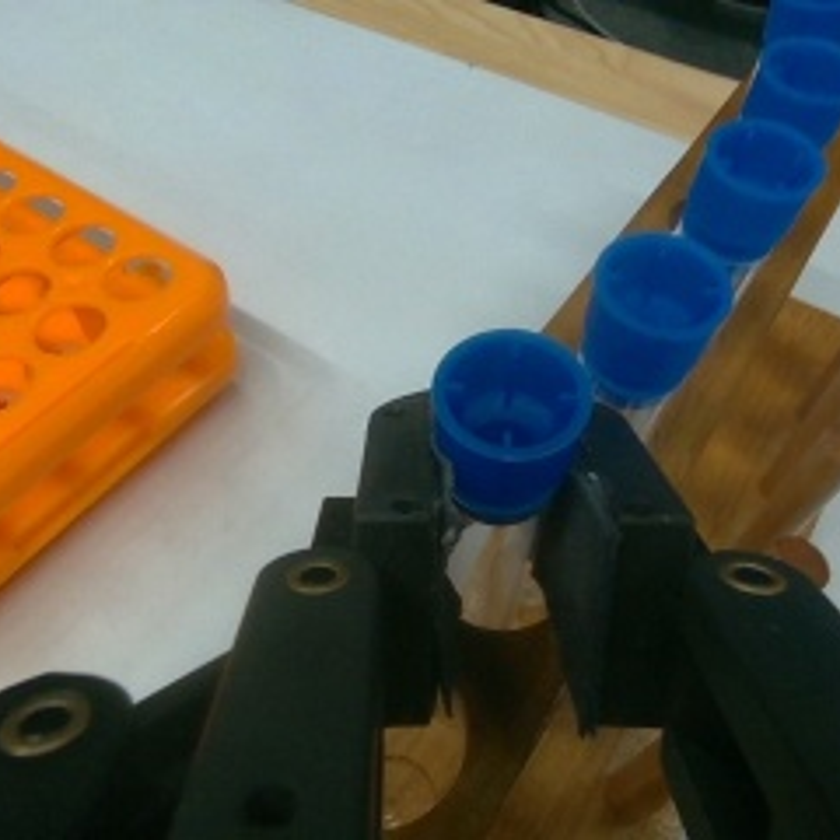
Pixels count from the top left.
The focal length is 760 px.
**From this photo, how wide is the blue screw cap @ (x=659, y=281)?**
0.012 metres

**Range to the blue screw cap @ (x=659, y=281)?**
0.077 metres

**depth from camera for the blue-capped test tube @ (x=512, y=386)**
0.087 metres

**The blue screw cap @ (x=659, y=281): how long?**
0.017 metres

